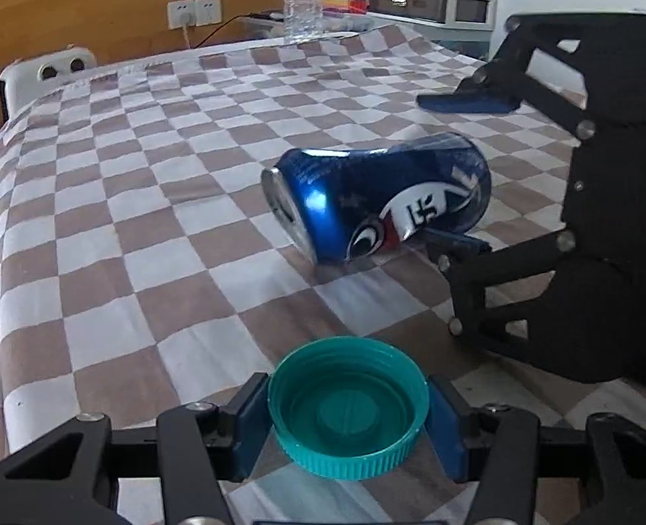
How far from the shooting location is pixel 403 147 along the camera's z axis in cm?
22.8

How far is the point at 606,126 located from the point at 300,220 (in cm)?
13.1

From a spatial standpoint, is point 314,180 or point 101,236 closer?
point 314,180

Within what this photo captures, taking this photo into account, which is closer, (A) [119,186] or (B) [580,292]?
(B) [580,292]

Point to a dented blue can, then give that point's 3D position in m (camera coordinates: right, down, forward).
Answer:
[381, 197], at (0.025, -0.028, 0.215)

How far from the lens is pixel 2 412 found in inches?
6.43

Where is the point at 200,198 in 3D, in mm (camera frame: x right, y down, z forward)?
(-80, -42, 316)

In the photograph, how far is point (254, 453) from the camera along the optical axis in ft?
0.38

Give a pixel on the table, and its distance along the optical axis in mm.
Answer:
(137, 210), 304 mm

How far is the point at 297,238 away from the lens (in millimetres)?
230

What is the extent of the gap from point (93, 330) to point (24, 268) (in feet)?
0.27

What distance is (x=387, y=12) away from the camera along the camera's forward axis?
1.33m

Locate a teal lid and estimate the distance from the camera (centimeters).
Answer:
[349,407], 14.6 centimeters

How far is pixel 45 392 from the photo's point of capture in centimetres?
17.4

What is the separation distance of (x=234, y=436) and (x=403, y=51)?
0.75 meters

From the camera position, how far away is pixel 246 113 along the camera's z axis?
0.47 m

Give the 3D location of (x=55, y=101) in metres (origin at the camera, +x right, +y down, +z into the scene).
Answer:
(-0.334, -0.199, 0.534)

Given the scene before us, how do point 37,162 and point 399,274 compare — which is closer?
point 399,274

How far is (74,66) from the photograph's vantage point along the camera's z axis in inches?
37.13

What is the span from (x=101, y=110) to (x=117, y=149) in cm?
14.0
